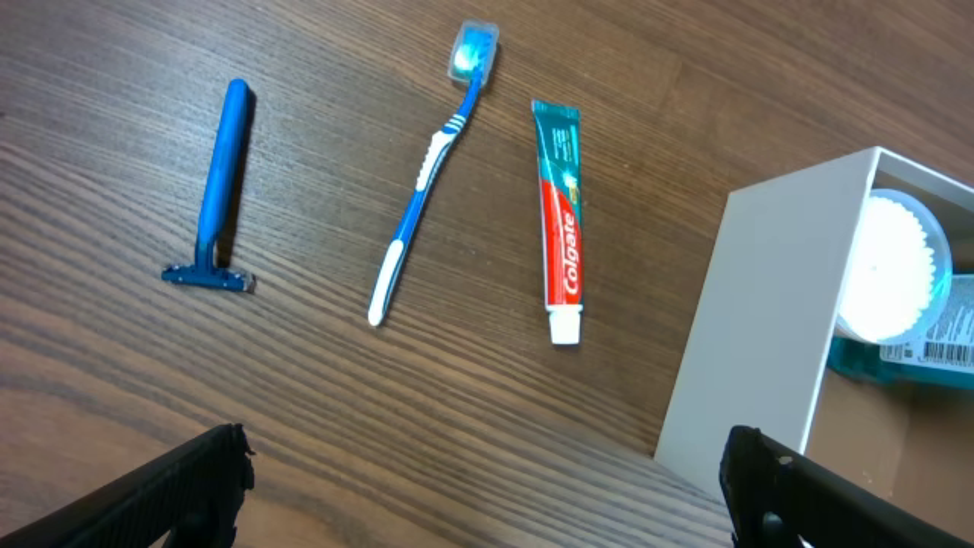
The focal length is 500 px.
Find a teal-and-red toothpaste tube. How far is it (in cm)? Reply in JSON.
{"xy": [556, 116], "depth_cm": 29.5}
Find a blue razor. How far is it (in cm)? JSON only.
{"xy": [201, 274], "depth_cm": 25.5}
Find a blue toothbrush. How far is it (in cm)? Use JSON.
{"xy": [475, 46], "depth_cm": 28.6}
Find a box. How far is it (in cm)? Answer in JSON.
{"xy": [888, 434], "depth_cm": 34.0}
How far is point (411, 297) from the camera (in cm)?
28.6
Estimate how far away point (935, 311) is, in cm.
25.5
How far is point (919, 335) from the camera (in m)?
0.256
